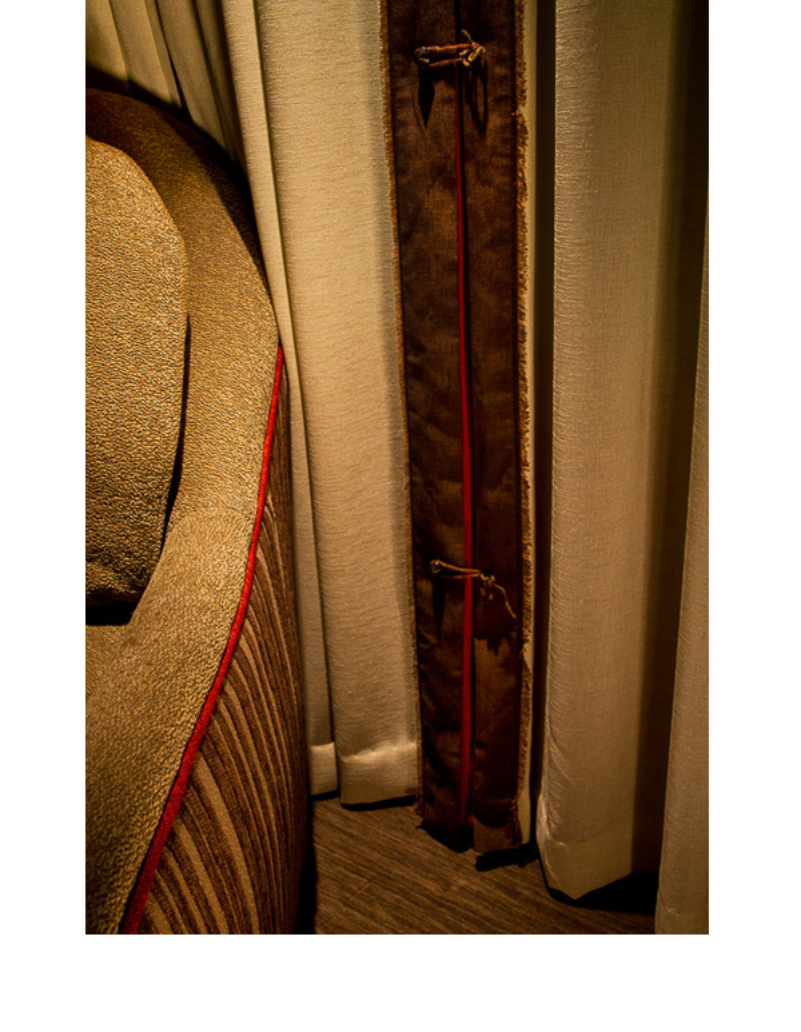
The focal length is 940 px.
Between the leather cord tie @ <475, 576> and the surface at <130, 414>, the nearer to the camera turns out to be the surface at <130, 414>.
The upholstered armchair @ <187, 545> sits 24.7in from the camera.
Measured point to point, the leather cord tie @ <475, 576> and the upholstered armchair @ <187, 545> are 10.2in apart.
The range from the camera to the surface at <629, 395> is 27.0in.
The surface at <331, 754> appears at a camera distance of 37.9in.
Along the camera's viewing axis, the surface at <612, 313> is 26.0in out.
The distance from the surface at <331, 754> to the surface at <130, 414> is 17.6in.
